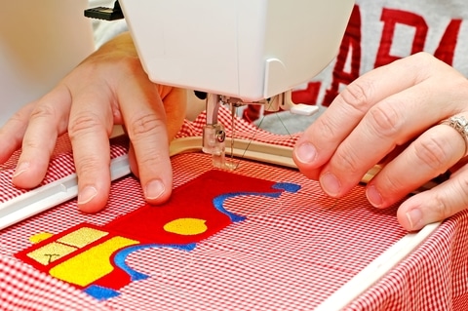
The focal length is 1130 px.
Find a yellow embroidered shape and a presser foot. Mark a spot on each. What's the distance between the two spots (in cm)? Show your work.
Yellow embroidered shape: at (91, 262), depth ≈ 57.0 cm
Presser foot: at (217, 147), depth ≈ 66.2 cm
Gap across the image ≈ 8.6 cm
Depth gap = 66.2 − 57.0 = 9.2 cm
Distance = √(gap across the image² + depth gap²) = √(8.6² + 9.2²) = 12.6 cm
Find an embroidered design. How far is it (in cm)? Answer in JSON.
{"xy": [142, 232], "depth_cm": 61.0}
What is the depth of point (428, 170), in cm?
61.2
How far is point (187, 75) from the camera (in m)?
0.596
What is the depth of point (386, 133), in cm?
61.1
